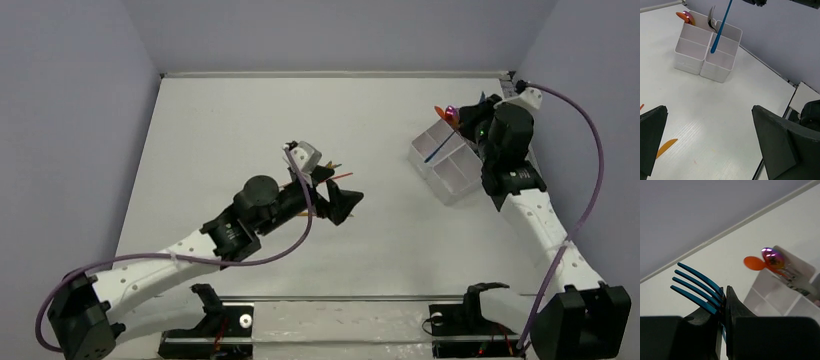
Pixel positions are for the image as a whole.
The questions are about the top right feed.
Prompt: Looking at the image, does the container at pixel (x=690, y=62) sit to the right of the end effector?
Response: No

Prompt: From the jaws, how far left or right is the iridescent spoon at pixel (x=690, y=17)? Round it.
Response: Left by 0.07 m

Prompt: distance left right from fingers to the orange spoon at pixel (x=681, y=15)? Round it.
Response: Left by 0.09 m

